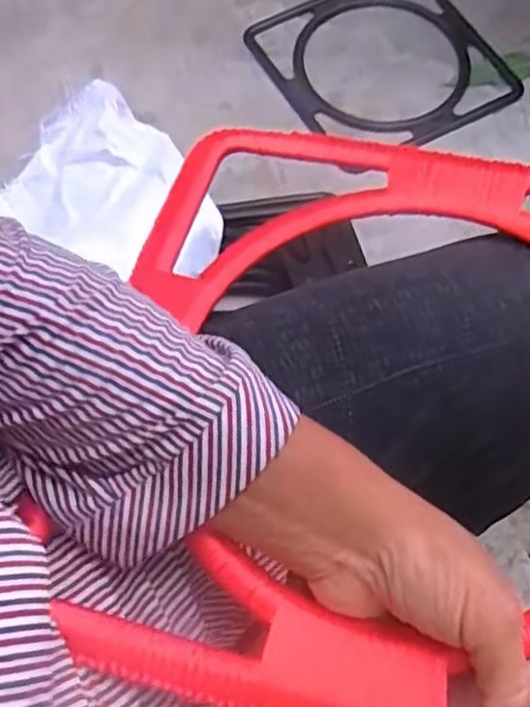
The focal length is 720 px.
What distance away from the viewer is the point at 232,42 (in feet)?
3.61

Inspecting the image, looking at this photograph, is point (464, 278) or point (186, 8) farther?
point (186, 8)

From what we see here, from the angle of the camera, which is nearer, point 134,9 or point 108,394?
point 108,394

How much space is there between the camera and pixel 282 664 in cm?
30.0

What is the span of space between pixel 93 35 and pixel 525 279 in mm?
943

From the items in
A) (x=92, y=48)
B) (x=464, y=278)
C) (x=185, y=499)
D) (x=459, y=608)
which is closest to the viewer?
(x=459, y=608)

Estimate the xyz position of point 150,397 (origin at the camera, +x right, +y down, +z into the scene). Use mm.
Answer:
(-47, 19, 297)

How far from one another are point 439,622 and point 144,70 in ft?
3.32

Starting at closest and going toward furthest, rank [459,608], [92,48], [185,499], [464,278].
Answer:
[459,608] → [185,499] → [464,278] → [92,48]

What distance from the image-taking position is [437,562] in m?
0.28

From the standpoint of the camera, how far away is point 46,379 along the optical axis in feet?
0.97

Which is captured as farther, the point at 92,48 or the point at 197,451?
the point at 92,48

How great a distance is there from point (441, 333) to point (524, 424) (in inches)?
2.80

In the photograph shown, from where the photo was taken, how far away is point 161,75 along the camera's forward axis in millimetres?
1109

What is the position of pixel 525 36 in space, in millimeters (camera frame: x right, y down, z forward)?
(395, -477, 1105)

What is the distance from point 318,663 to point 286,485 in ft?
0.26

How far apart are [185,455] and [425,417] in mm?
139

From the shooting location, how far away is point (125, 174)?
0.88 metres

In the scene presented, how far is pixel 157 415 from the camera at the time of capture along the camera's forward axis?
296mm

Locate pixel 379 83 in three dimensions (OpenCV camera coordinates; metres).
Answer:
(0.175, -0.406, 1.111)

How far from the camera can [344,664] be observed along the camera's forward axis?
300 mm

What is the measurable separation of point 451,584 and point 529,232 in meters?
0.22

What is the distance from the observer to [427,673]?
0.30m
